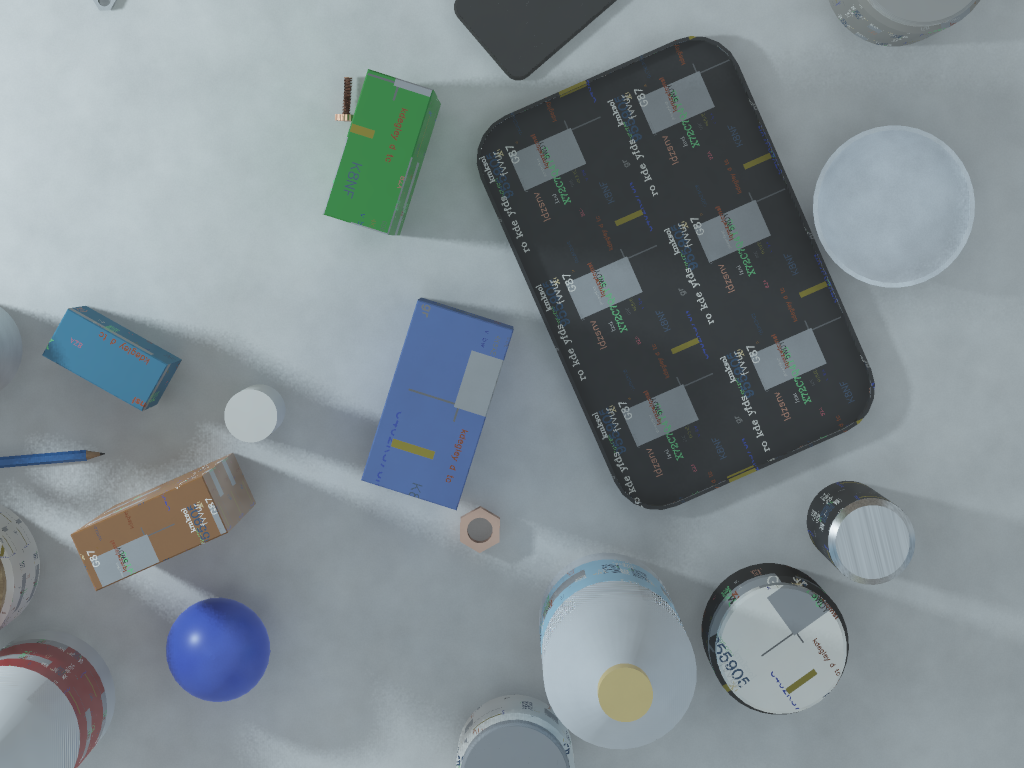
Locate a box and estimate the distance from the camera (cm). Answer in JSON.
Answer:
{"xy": [112, 357], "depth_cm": 178.1}

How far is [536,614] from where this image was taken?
6.123ft

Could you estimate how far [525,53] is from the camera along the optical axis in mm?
1840

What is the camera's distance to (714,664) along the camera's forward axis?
1789 millimetres

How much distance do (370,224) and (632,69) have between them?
260mm

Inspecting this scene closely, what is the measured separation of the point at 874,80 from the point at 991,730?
0.432 meters

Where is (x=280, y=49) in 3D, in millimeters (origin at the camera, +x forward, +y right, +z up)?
(1848, -150, 217)

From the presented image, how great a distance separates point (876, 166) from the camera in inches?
72.75

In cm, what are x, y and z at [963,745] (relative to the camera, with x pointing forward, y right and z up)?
(187.1, 29.6, -23.7)

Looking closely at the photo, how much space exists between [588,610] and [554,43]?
40.9 centimetres

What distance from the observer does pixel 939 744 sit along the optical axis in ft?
6.138

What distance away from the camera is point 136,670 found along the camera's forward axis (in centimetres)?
186.8

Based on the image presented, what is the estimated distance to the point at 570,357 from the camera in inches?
73.03

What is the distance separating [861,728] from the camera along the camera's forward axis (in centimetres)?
187.0

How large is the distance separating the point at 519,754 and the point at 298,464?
0.246m
